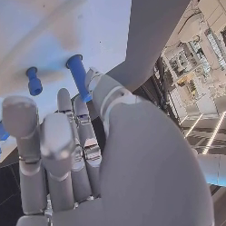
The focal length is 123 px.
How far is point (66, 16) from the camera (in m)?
0.083
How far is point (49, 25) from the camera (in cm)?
7.8
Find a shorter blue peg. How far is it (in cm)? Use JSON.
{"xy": [34, 78], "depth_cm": 9.9}
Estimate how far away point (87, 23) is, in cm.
10.6
